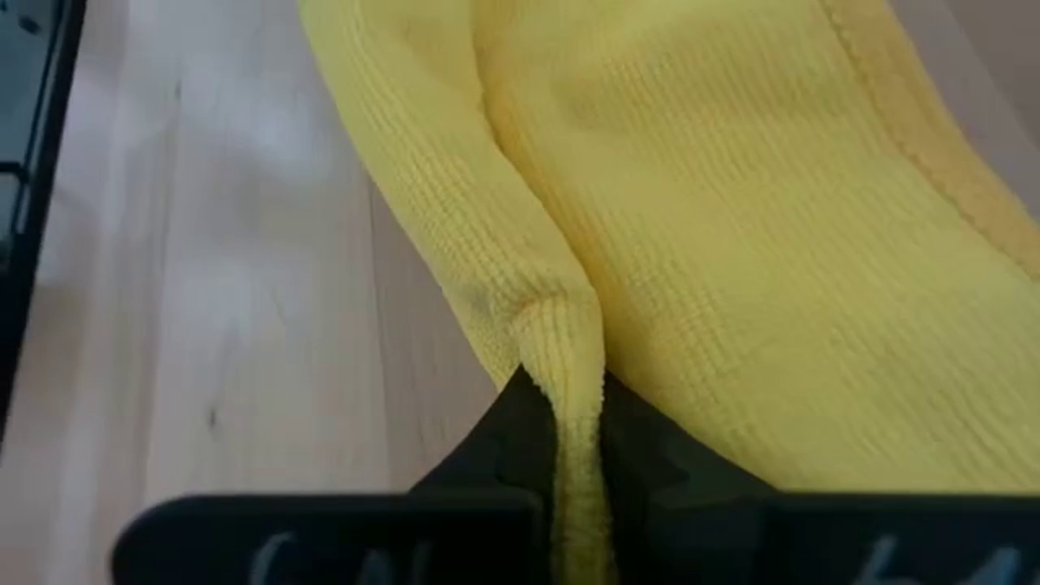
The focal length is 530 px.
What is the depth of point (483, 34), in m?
0.14
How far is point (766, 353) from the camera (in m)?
0.09
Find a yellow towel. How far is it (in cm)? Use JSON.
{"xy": [732, 244], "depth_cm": 9.6}
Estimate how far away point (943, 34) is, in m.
0.10
